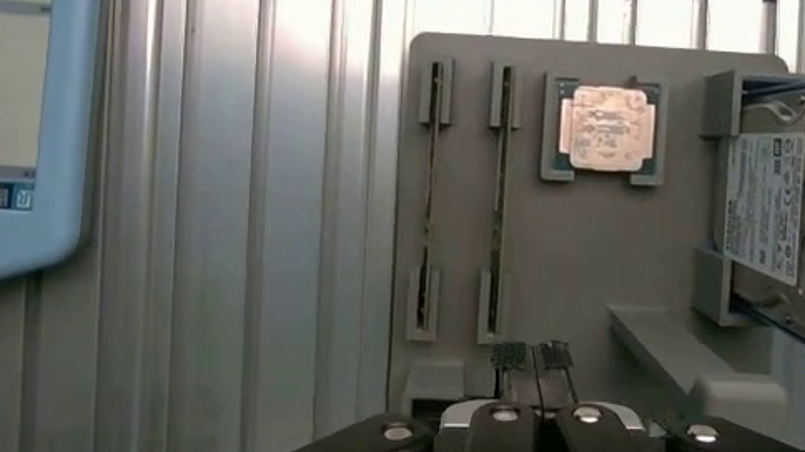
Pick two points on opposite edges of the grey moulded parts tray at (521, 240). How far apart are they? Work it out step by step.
Physical span ≈ 16.7 cm
Edges: (398, 220), (705, 239)
Span in pixels = √((705 - 398)² + (239 - 220)²) = 308 px
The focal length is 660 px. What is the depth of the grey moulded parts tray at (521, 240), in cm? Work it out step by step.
Distance = focal length · physical span / span in pixels = 660 · 16.7 / 308 = 35.8 cm
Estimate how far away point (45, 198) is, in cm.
31.7
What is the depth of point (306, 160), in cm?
35.7
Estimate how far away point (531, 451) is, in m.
0.09
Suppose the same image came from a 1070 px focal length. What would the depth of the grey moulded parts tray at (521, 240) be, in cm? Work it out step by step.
Distance = focal length · physical span / span in pixels = 1070 · 16.7 / 308 = 58.0 cm
